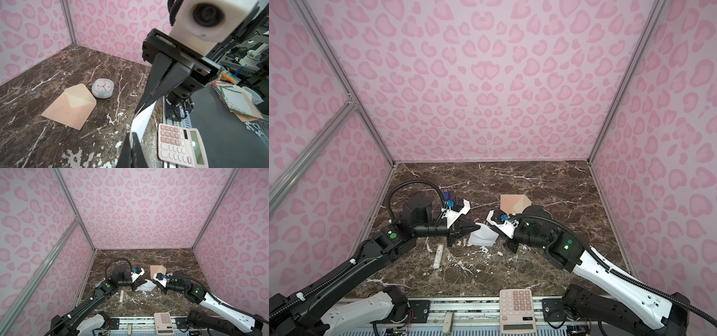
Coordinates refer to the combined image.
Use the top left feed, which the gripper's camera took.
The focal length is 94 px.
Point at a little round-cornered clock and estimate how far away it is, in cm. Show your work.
Location: (103, 90)
Edges: (91, 87), (113, 89)
Size in the image = sqrt((113 - 91)**2 + (89 - 87)**2) = 22 px
True size ~ 9.7 cm
Distance = focal length * true size / size in the image = 94 * 9.7 / 22 = 41.4 cm
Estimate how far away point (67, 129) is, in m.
0.33
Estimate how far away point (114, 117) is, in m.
0.39
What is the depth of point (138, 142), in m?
0.08
